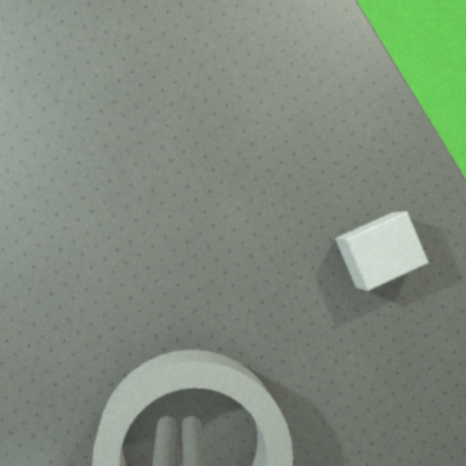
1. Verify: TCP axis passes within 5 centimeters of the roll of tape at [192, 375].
Yes.
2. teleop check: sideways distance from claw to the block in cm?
11 centimeters to the right.
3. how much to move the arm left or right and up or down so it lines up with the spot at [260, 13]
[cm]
4 centimeters to the right, 17 centimeters up.
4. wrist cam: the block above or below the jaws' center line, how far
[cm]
4 centimeters up.
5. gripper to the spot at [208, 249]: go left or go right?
Right.
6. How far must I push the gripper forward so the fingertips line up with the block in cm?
15 centimeters.
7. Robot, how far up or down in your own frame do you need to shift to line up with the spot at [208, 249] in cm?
4 centimeters up.
